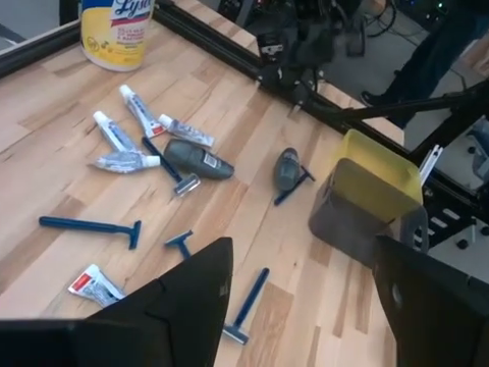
What's the distance from the claw tips to the white tubes @ 96,283?
a: 22.8 centimetres
b: 35.3 centimetres
b
Sideways adjustment for the blue razors @ 91,226?
a: left: 24.3 centimetres
b: right: 24.3 centimetres
a
Approach-axis distance from fingertips to the blue razors @ 91,226, please.
a: 109.9 centimetres
b: 54.6 centimetres
c: 27.1 centimetres
c
